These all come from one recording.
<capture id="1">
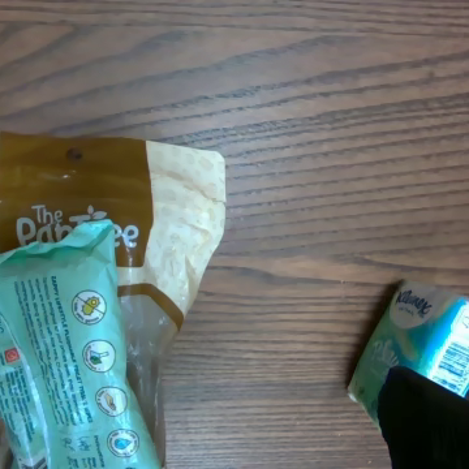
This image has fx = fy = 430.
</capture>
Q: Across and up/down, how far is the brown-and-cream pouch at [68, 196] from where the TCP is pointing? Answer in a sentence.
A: The horizontal and vertical correction to target the brown-and-cream pouch at [68, 196] is 4.5cm left and 0.6cm up.
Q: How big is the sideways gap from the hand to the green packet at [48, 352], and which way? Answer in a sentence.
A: The arm's lateral step to align the jaws with the green packet at [48, 352] is 4.7cm left.
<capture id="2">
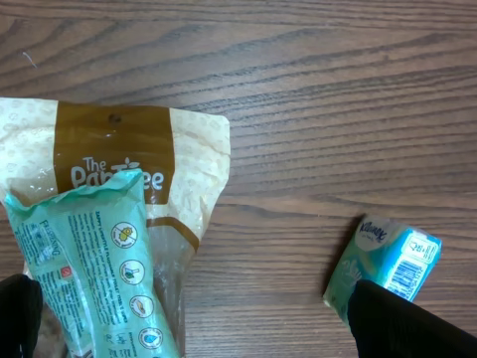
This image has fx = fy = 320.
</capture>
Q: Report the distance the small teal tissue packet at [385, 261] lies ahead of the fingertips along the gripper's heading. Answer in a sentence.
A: Moving straight along its axis, the tool tip reaches the level of the small teal tissue packet at [385, 261] after 8.4cm.
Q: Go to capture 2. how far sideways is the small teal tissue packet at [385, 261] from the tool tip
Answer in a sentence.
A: The left/right gap between the gripper fingers and the small teal tissue packet at [385, 261] measures 11.9cm right.
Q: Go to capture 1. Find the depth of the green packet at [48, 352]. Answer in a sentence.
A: From where the picture was taken, the green packet at [48, 352] is about 16.1cm away.
